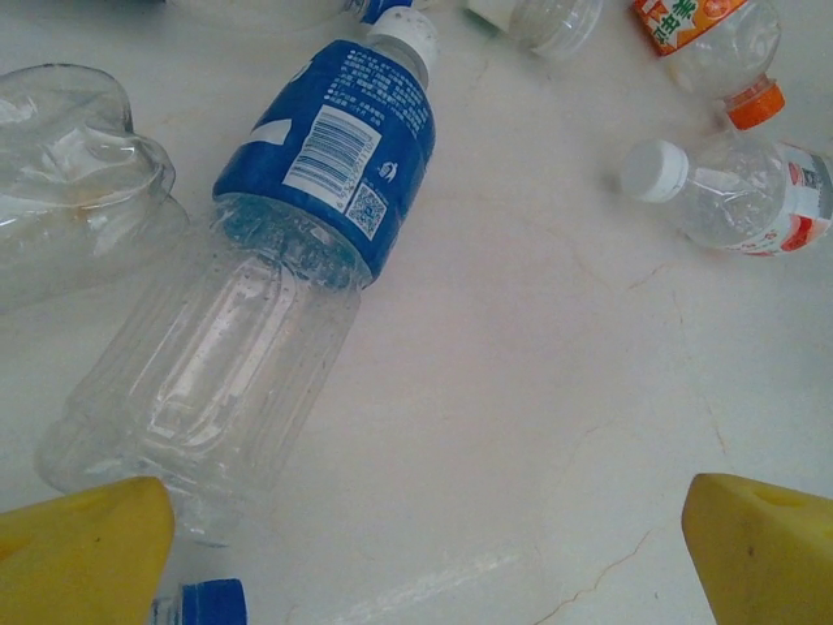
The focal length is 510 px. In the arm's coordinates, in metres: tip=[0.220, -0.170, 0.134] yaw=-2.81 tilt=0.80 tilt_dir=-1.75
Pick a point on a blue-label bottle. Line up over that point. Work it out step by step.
Blue-label bottle: at (313, 169)
Spot straight below the gripper: (287, 466)
Offset right in the picture ≈ -0.011 m (measured parallel to the ground, though from here the point appears right of the landing spot)
Offset up in the picture ≈ 0.091 m
Picture right, in the arm's axes = (cos(yaw), sin(yaw)) = (cos(-2.81), sin(-2.81)) = (-0.946, -0.326)
Picture up, in the arm's axes = (-sin(yaw), cos(yaw)) = (0.326, -0.946)
Move = offset right × picture right + offset up × picture up = -0.011 × (-0.946, -0.326) + 0.091 × (0.326, -0.946) = (0.040, -0.082) m
Goal = tip + move = (0.220, -0.170) + (0.040, -0.082) = (0.260, -0.252) m
Distance to move = √(0.040² + (-0.082)²) = 0.091 m
Already lined up (within 0.02 m)? 0.091 ≥ 0.02, so no
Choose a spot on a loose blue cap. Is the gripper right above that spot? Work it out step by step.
Loose blue cap: at (208, 603)
Spot straight below the gripper: (287, 466)
Offset right in the picture ≈ -0.029 m
Offset up in the picture ≈ -0.035 m
Picture right, in the arm's axes = (cos(yaw), sin(yaw)) = (cos(-2.81), sin(-2.81)) = (-0.946, -0.326)
Picture up, in the arm's axes = (-sin(yaw), cos(yaw)) = (0.326, -0.946)
Move = offset right × picture right + offset up × picture up = -0.029 × (-0.946, -0.326) + (-0.035) × (0.326, -0.946) = (0.016, 0.043) m
Goal = tip + move = (0.220, -0.170) + (0.016, 0.043) = (0.236, -0.127) m
Distance to move = √(0.016² + 0.043²) = 0.046 m
Lined up (within 0.02 m)? 0.046 ≥ 0.02, so no
